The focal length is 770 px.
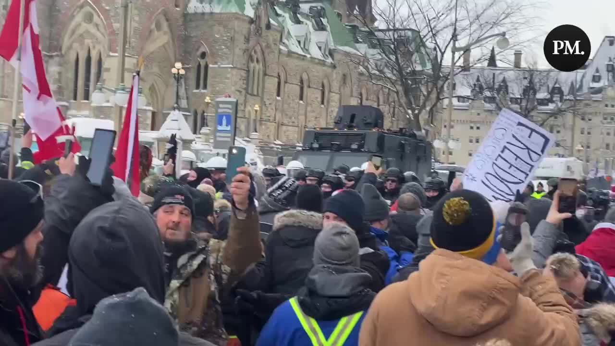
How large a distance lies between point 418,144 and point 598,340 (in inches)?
659

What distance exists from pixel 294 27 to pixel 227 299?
62484mm

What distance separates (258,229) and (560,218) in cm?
199

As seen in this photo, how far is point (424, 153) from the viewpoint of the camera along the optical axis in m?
20.6

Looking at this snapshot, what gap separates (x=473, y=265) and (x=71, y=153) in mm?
3217

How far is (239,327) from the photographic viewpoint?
4.23 m

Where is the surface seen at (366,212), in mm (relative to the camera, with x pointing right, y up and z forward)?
(478, -315, 6199)

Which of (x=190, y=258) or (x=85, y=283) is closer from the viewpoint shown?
(x=85, y=283)

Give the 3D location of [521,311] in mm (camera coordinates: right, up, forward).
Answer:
(757, -491, 2730)

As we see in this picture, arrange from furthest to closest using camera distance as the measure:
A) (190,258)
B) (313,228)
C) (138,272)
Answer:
(313,228) → (190,258) → (138,272)

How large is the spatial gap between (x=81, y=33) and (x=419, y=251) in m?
41.7

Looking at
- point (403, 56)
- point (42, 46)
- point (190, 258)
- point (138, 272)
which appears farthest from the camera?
point (42, 46)

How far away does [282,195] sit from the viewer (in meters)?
7.05

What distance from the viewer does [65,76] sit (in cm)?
4394

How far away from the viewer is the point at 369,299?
363 cm

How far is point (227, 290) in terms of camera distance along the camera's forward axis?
4.23 meters

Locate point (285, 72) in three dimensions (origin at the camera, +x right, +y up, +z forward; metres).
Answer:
(-1.74, 7.99, 61.41)

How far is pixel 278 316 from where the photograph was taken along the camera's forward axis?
369 cm

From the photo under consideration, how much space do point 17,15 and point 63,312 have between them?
5.60 m

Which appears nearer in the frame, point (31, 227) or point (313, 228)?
point (31, 227)

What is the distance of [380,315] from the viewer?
2.90m

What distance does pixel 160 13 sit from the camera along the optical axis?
46938 mm

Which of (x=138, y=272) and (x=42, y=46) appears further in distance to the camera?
(x=42, y=46)
